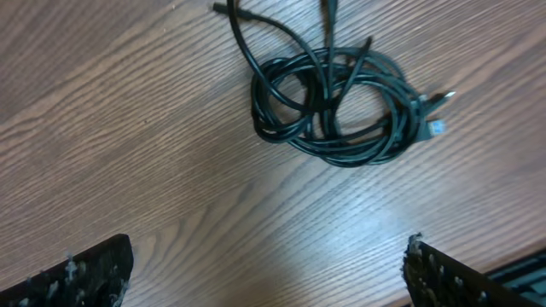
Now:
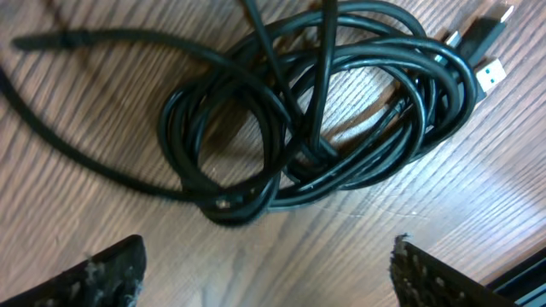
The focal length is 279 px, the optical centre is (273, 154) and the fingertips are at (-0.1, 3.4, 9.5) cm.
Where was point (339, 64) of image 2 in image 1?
[360, 79]
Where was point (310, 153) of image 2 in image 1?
[327, 121]
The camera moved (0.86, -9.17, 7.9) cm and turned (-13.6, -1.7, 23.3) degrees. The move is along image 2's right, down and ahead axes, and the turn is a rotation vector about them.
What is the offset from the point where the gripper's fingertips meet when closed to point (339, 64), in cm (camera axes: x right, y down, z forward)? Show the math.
In image 1: (360, 79)
Lens distortion: small
Corrected for the turn = (360, 79) rotated by (13.6, 1.7, -23.3) degrees = (324, -33)
Parallax in y = -33 - 64 = -97 px
Pixels from centre = -33 - 154 = -187 px
Depth = (focal length * move down - pixels from centre * move ahead) / parallax = (279 * (-9.17) - (-187) * 7.9) / (-97) = (-2558.43 - (-1477.3)) / (-97) = -1081.13 / (-97) = 11.1 cm
Right of the camera = (x - centre x) * depth / focal length = (339 - 273) * 11.1 / 279 = 2.6 cm
Down from the camera = (y - centre y) * depth / focal length = (64 - 154) * 11.1 / 279 = -3.6 cm
Offset = (right, down, depth) - fingertips = (2.6, -3.6, 11.1) - (-0.1, 3.4, 9.5) = (2.7, -7.0, 1.6) cm
Between the fingers? no
